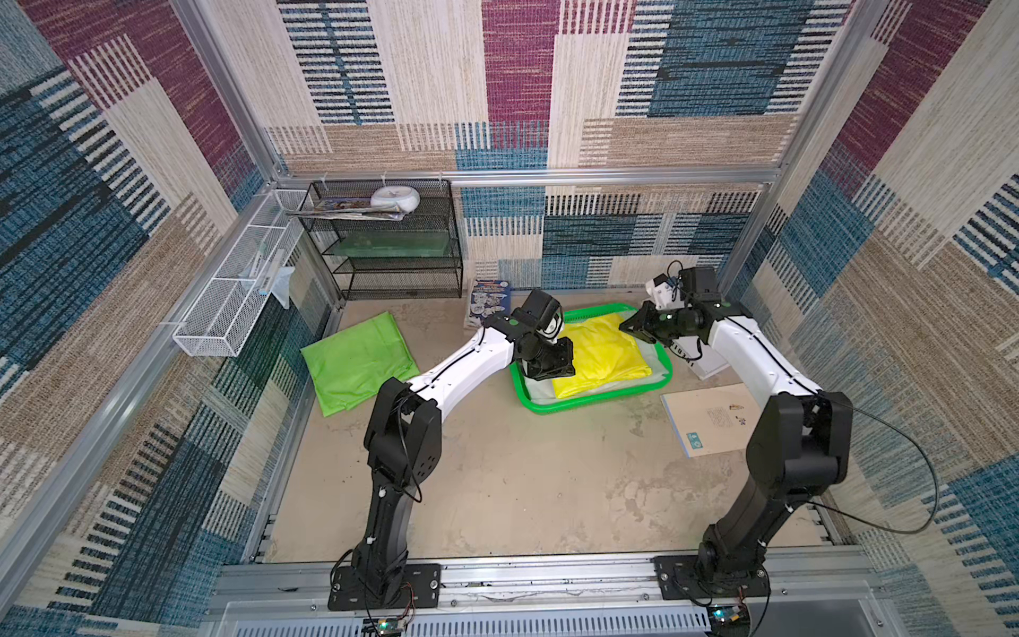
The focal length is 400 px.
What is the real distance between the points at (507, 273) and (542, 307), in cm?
51.8
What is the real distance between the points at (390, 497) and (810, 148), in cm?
109.7
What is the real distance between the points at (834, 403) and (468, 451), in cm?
69.5
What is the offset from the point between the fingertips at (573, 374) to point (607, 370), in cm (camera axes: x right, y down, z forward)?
8.5, -0.4, 5.2
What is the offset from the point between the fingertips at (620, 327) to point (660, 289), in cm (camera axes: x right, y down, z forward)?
7.1, -8.1, -5.5
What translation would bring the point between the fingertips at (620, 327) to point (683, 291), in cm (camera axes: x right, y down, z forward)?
7.9, -6.6, -15.1
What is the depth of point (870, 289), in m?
0.747
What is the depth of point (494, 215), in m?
1.070
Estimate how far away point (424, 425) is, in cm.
50.4
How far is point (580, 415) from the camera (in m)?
0.967
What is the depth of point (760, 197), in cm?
102.5
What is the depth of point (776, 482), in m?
0.491
